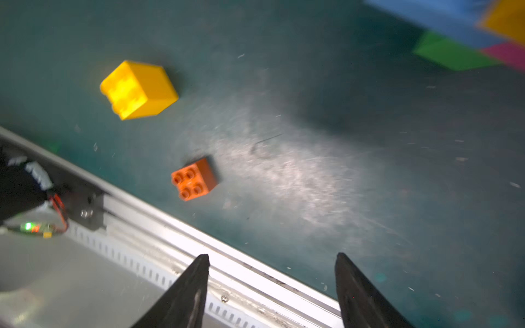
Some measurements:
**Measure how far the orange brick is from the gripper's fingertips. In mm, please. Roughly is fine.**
Approximately 125 millimeters.

